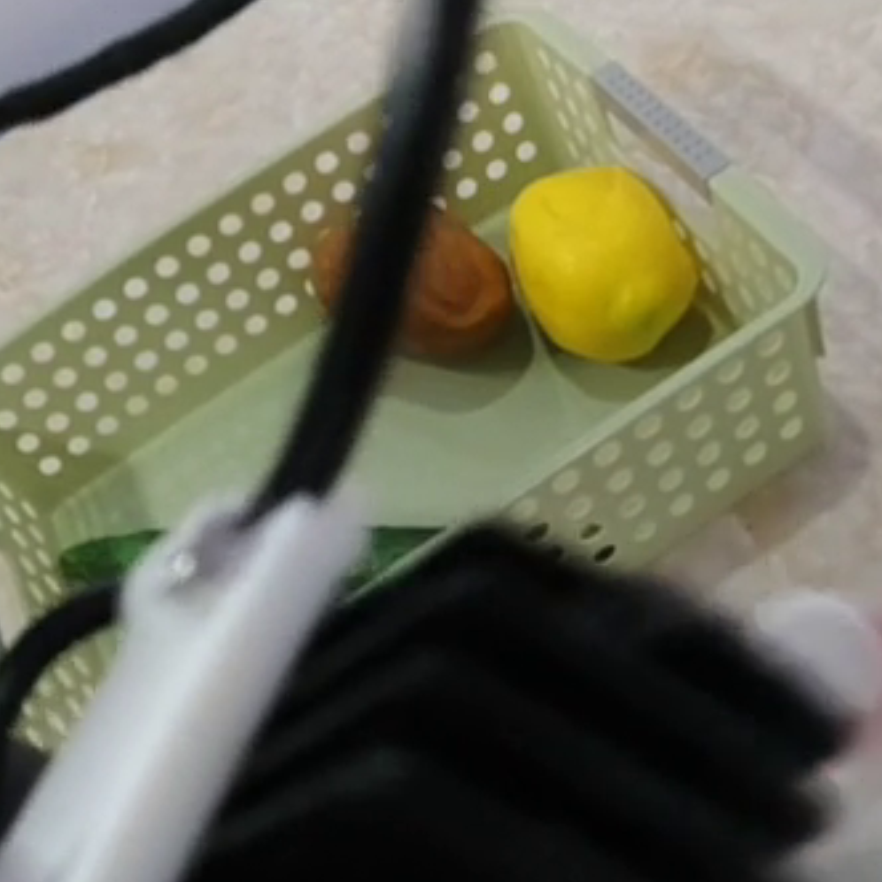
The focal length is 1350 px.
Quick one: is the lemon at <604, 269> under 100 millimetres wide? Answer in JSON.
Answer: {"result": true}
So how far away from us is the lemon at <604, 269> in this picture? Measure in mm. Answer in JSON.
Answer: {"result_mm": 460}
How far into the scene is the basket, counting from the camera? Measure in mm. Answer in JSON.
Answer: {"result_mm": 544}
